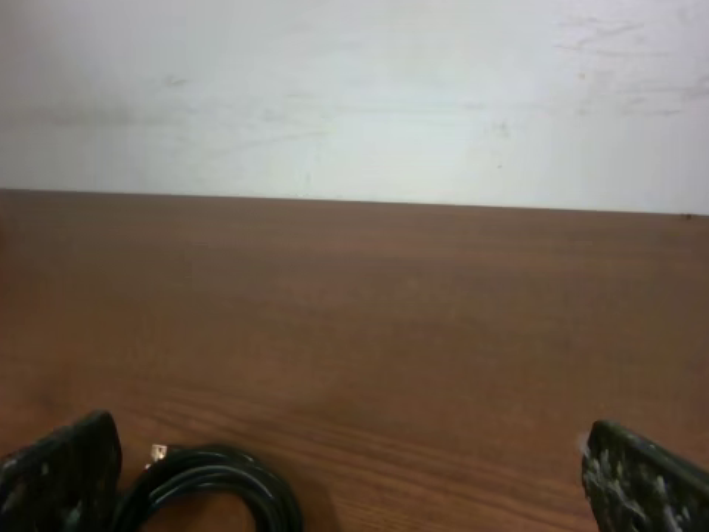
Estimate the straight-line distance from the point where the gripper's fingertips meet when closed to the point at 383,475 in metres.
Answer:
0.214

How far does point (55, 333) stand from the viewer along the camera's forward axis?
0.459 meters

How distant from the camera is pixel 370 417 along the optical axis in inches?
12.92

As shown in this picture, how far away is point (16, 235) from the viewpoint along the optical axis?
2.295ft

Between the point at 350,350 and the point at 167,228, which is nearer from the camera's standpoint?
the point at 350,350

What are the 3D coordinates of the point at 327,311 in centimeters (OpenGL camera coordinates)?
(-2.5, -4.2, -44.7)

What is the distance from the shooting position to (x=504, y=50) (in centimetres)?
52.3

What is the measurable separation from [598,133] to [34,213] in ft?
2.738

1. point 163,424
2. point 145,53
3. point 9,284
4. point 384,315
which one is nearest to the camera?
point 163,424

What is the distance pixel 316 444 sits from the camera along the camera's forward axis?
313mm

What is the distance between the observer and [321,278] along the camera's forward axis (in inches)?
19.70

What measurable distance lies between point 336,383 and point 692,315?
29.3 cm

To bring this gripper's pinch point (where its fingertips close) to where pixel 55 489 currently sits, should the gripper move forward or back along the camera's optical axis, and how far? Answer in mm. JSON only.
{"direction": "back", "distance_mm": 20}

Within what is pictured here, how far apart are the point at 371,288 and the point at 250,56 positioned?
0.367m

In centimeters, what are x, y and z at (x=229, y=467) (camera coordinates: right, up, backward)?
(-7.2, -11.7, -27.8)

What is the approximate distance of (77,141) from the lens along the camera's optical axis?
802mm

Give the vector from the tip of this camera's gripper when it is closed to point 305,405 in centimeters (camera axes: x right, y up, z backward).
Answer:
(-3.5, -6.5, -24.8)

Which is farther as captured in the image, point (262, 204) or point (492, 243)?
point (262, 204)

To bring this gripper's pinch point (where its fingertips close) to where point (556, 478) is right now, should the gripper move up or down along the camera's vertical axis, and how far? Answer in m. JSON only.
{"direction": "down", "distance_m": 0.087}

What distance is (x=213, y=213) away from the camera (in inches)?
27.14

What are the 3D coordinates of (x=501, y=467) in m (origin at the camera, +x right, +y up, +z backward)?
(0.087, -0.119, -0.283)

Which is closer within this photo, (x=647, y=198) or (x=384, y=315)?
(x=384, y=315)

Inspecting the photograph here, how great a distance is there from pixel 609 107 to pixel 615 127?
0.079ft

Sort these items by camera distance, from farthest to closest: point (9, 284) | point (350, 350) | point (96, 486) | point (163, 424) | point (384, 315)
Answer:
point (9, 284)
point (384, 315)
point (350, 350)
point (163, 424)
point (96, 486)

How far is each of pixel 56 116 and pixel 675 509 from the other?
3.108ft

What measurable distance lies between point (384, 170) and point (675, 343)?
393 millimetres

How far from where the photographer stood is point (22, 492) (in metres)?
0.068
